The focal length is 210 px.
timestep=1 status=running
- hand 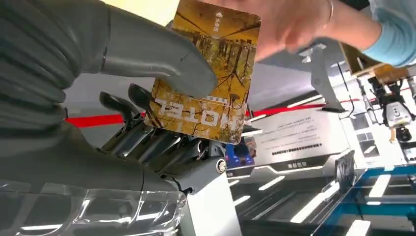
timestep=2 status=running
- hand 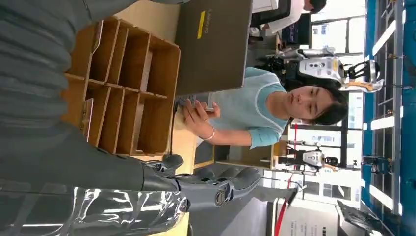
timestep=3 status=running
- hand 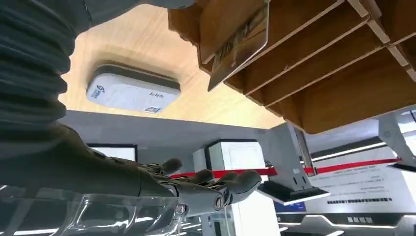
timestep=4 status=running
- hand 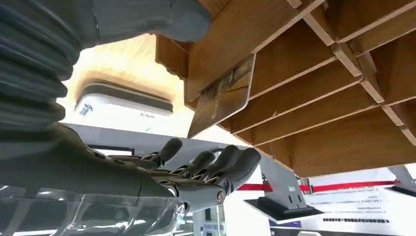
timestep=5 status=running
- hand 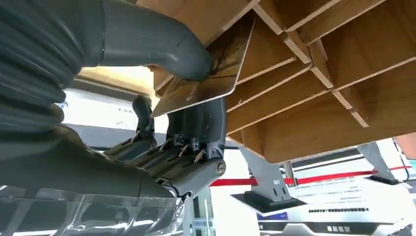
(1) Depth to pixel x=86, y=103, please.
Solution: Around 0.28 m
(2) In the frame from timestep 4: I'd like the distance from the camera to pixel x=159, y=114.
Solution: Around 0.32 m
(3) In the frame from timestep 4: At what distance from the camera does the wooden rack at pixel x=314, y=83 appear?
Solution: Around 0.13 m
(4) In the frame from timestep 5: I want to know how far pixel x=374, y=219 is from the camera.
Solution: Around 4.94 m
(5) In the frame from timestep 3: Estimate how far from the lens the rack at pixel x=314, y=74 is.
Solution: Around 0.17 m
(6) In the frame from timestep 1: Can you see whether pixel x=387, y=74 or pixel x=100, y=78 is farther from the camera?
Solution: Pixel x=100, y=78
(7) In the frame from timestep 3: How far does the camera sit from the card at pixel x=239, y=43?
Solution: Around 0.14 m
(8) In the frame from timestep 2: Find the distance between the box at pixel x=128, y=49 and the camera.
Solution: Around 0.36 m
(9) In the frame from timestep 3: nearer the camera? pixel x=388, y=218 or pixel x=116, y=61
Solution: Pixel x=116, y=61
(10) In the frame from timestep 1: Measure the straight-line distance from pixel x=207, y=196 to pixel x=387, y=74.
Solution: Around 2.73 m
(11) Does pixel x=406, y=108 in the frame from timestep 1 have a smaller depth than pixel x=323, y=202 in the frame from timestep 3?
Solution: Yes
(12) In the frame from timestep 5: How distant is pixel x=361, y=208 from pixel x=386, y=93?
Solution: Around 6.56 m
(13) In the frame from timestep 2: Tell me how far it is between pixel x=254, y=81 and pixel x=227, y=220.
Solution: Around 2.82 m
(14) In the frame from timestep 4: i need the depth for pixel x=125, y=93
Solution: Around 0.29 m
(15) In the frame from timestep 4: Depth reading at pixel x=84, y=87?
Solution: Around 0.29 m
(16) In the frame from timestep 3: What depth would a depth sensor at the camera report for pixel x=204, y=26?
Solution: Around 0.18 m
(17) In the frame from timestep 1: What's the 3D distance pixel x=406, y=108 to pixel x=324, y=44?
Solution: Around 1.48 m
